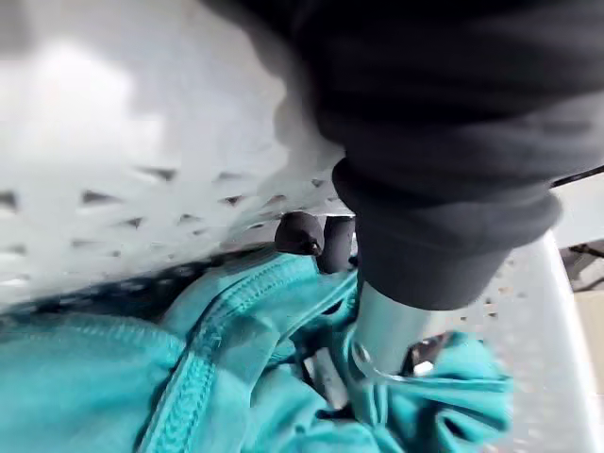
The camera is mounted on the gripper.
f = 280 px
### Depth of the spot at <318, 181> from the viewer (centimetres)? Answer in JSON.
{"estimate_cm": 9.2}

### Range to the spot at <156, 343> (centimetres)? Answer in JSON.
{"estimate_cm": 11.0}

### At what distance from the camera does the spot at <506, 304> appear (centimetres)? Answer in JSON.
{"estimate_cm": 16.6}

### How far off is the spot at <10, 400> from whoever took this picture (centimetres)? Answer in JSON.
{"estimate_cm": 8.8}

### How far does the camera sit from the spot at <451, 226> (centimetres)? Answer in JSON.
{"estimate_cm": 6.1}

